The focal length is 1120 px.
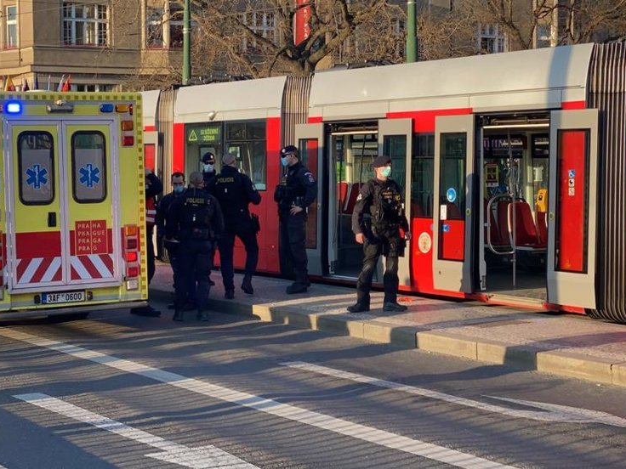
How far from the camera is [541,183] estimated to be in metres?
16.0

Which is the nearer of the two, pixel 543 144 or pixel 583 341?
pixel 583 341

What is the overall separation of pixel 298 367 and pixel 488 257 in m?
5.75

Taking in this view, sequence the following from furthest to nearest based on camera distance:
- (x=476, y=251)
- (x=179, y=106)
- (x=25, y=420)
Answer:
(x=179, y=106), (x=476, y=251), (x=25, y=420)

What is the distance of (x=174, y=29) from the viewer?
40514mm

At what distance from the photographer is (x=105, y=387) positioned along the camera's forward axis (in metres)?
9.60

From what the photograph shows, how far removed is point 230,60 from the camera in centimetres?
3250

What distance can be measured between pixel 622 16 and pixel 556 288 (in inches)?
656

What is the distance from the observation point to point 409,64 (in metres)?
15.0

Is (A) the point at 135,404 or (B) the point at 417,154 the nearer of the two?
(A) the point at 135,404

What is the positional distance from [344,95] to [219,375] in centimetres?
666

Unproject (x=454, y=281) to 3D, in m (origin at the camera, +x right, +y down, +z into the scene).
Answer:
(1.77, 0.59, 14.07)

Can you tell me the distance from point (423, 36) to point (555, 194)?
16888 millimetres

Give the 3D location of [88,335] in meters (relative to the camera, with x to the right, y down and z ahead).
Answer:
(-2.59, 1.16, 12.81)

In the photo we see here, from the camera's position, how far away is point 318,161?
16199 mm

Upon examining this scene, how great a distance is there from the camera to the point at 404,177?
14899 mm

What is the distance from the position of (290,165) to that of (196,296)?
7.02 feet

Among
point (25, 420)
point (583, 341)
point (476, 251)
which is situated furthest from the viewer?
point (476, 251)

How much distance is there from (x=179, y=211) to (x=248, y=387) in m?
4.41

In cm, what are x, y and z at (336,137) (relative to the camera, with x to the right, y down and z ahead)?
(34, -142, 1629)

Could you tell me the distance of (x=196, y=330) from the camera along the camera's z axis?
43.0 feet

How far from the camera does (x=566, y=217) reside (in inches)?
500

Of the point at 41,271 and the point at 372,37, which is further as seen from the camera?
the point at 372,37
